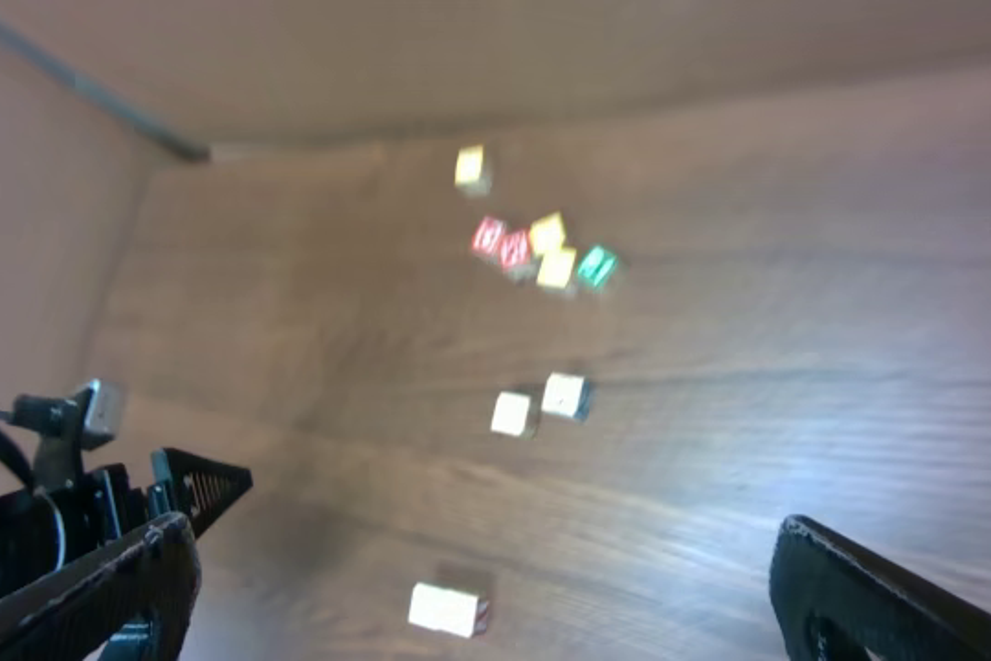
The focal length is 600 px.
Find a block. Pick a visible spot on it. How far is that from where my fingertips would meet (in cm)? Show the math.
Where the fingertips would meet: pixel (479, 547), depth: about 9.5 cm
Block: pixel (446, 612), depth: about 49.6 cm
Ahead = object depth - fingertip depth = 49.6 - 9.5 = 40.1 cm
Right of the fingertips: about -2.8 cm
Down from the fingertips: about 20.3 cm
Distance = sqrt(ahead^2 + right^2 + down^2) = sqrt(40.1^2 + (-2.8)^2 + 20.3^2) = 45.0 cm
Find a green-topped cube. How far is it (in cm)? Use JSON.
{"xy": [599, 265], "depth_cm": 52.5}
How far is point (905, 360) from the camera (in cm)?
42.4
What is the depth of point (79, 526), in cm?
37.2
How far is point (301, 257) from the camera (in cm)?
76.0
